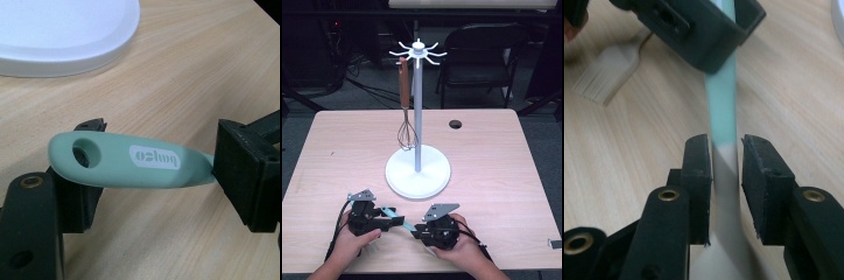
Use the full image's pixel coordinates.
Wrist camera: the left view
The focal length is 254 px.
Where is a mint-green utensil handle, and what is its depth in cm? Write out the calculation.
Location: (131, 159)
Endpoints: (128, 187), (133, 137)
Size in pixels = sqrt((133 - 128)**2 + (187 - 137)**2) = 50 px
Real size ~ 1.6 cm
Depth = focal length * real size / size in pixels = 254 * 1.6 / 50 = 8.1 cm
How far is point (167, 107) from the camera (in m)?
0.185
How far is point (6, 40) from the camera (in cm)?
13.5
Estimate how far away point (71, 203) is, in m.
0.079
